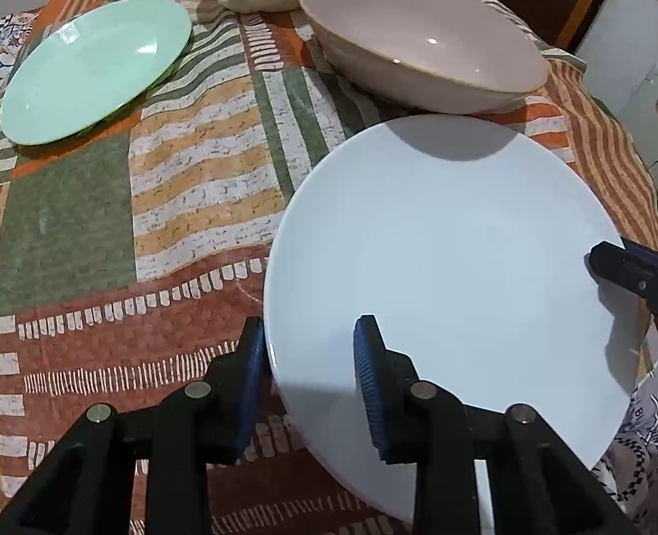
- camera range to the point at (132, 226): 15.1 centimetres
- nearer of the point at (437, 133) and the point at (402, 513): The point at (402, 513)
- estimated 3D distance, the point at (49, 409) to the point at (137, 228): 11.0 centimetres
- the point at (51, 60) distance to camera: 18.6 centimetres
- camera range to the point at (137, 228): 15.1 centimetres
